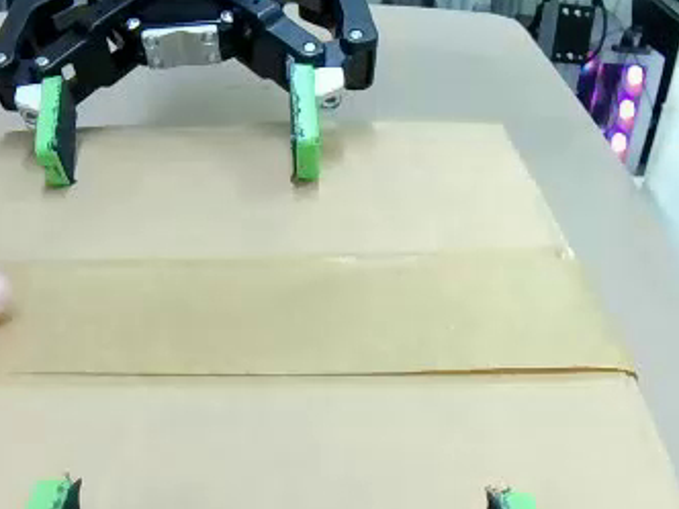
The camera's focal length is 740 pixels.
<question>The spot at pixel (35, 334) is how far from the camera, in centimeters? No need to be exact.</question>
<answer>About 19 centimeters.</answer>
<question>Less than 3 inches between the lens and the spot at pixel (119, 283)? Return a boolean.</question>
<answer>False</answer>
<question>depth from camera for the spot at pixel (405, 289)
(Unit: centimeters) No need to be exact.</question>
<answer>About 22 centimeters.</answer>
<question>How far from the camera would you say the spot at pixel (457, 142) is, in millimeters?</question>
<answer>About 294 millimeters.</answer>
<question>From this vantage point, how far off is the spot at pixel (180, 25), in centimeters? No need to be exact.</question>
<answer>About 28 centimeters.</answer>
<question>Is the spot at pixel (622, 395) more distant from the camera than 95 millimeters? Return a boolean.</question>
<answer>True</answer>
